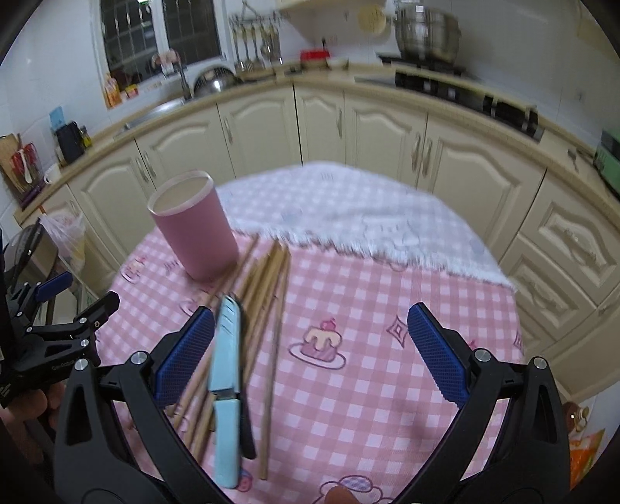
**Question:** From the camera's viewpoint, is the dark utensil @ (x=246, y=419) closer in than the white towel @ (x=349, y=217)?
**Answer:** Yep

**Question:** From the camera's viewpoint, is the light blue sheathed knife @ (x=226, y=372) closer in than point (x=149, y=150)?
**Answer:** Yep

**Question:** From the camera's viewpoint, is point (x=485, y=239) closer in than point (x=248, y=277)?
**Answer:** Nope

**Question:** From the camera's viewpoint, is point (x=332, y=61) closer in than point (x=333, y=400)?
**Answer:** Nope

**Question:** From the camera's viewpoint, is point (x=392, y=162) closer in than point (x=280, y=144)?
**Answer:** Yep

